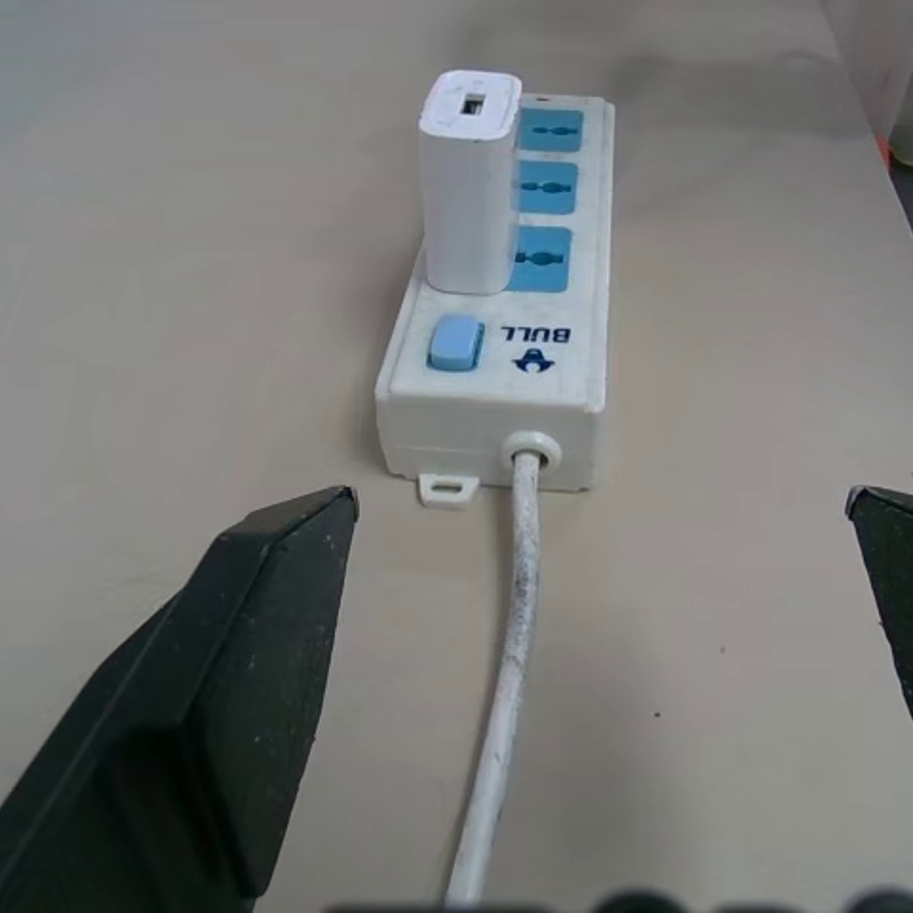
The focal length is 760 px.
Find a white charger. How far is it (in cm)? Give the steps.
Pixel: (468, 183)
Opposite edges: (461, 291), (472, 71)
Size in the image = sqrt((472 - 461)^2 + (291 - 71)^2) = 220 px
Real size ≈ 5.5 cm
Distance from the camera = focal length * real size / size in the image = 760 * 5.5 / 220 = 19.0 cm
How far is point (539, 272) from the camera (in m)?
0.208
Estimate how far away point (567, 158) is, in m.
0.245
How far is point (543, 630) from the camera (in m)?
0.176
